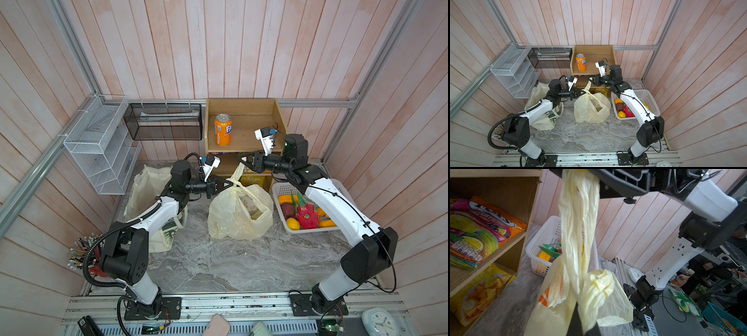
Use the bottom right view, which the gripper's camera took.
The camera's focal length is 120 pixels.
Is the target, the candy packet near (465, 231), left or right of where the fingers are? left
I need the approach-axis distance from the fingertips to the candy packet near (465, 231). about 0.116 metres
